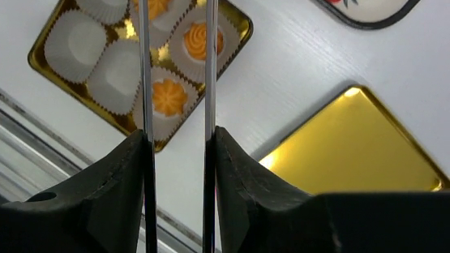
If the robot grabbed at the view's centre and missed the paper cup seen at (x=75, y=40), on which side of the paper cup did that attempt land, left or right?

right

Compared with the spot now at the image centre, does the paper cup slip out of the picture earlier or later when the camera turns right?

earlier

